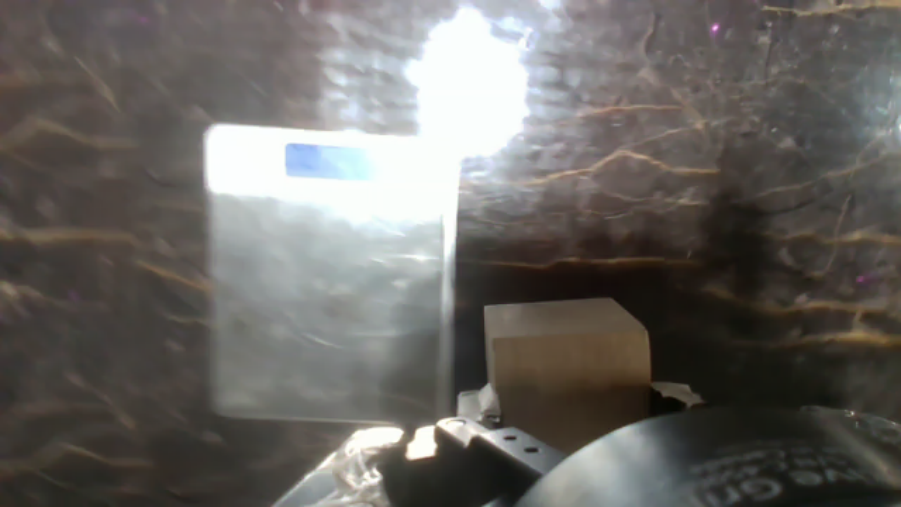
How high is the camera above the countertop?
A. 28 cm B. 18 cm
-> A
